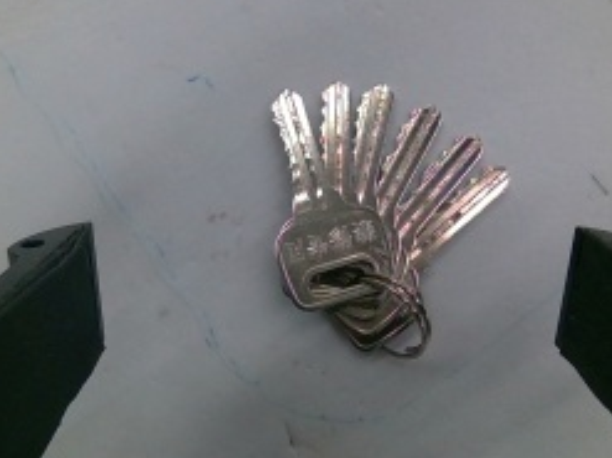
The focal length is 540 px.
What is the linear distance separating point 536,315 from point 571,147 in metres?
0.039

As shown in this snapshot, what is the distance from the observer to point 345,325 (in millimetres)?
123

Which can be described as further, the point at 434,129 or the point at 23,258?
the point at 434,129

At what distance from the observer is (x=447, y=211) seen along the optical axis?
0.407 ft

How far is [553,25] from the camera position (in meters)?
0.127

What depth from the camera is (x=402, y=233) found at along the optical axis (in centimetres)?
12.4

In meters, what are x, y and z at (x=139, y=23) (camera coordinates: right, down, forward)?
(-0.043, -0.053, 0.135)

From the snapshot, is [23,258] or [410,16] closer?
[23,258]

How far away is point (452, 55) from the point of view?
128 mm

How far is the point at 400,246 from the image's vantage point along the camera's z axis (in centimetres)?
12.3

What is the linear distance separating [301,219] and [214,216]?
0.070 ft

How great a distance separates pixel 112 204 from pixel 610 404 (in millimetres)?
110

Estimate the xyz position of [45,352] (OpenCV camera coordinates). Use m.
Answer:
(-0.038, 0.018, 0.077)

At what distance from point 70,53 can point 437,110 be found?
9.4 centimetres

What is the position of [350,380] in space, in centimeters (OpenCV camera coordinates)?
(1.0, 3.4, 12.2)

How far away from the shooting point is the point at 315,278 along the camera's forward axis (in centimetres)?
12.4

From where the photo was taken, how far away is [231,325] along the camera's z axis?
126 mm

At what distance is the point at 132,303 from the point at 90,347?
0.034 m

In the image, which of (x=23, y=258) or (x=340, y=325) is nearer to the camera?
(x=23, y=258)

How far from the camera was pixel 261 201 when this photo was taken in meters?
0.128
